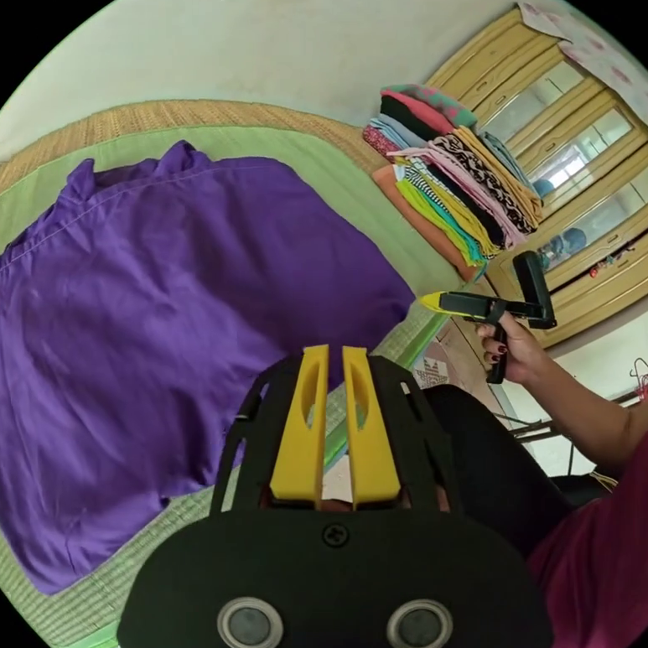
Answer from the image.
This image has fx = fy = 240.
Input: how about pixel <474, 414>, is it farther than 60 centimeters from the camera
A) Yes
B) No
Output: B
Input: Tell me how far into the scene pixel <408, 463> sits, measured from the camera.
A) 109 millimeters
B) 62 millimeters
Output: B
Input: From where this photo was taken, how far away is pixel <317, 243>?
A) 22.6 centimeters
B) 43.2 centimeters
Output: B
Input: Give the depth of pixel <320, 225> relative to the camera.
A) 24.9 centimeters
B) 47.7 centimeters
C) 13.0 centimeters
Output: B
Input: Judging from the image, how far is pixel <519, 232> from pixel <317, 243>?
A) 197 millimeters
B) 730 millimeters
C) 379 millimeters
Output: B
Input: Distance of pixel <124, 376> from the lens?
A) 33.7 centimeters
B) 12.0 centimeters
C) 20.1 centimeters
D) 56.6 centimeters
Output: C
